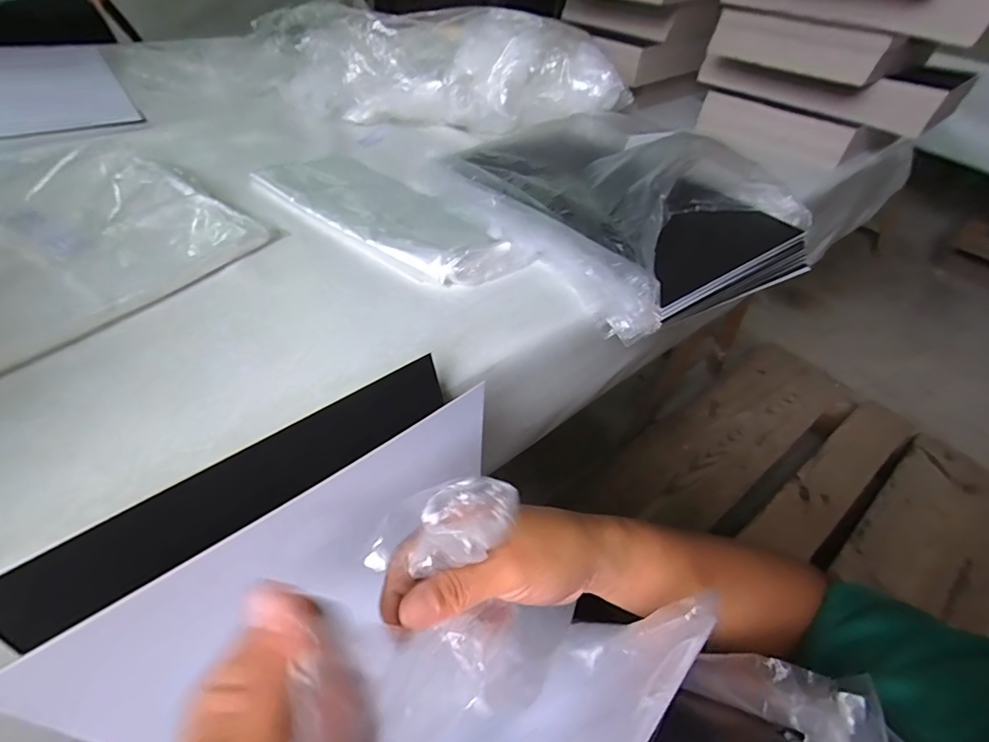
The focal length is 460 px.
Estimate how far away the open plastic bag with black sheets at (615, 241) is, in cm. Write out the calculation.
Endpoints: (449, 159), (809, 223)
Real size ≈ 42.1 cm
Size in pixels = √((809 − 449)² + (223 − 159)²) = 366 px
Distance from the camera = focal length × real size ÷ size in pixels = 460 × 42.1 ÷ 366 = 52.9 cm
